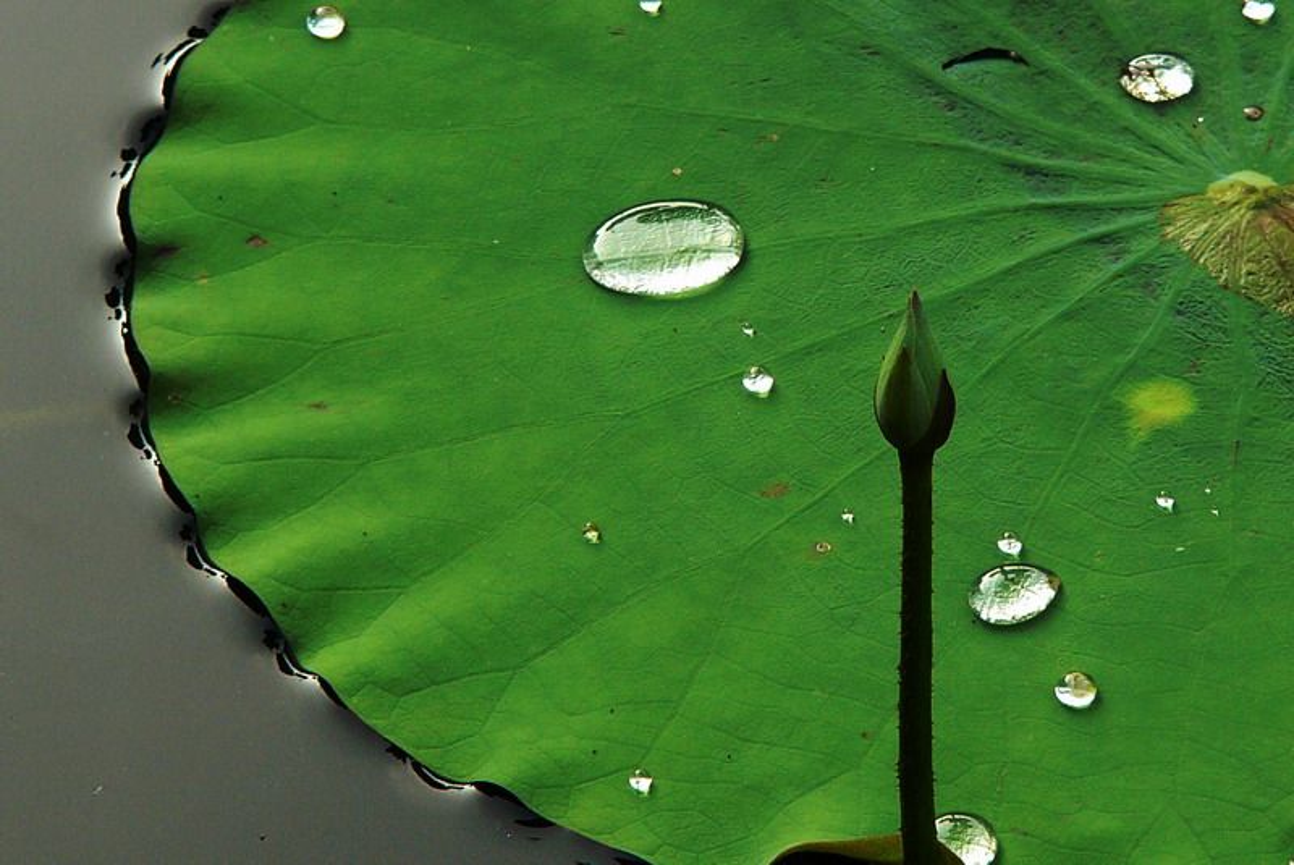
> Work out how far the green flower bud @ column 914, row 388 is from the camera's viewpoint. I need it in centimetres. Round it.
roughly 48 cm
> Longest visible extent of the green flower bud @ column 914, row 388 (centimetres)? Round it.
roughly 4 cm
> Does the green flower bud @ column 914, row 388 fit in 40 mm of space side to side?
yes
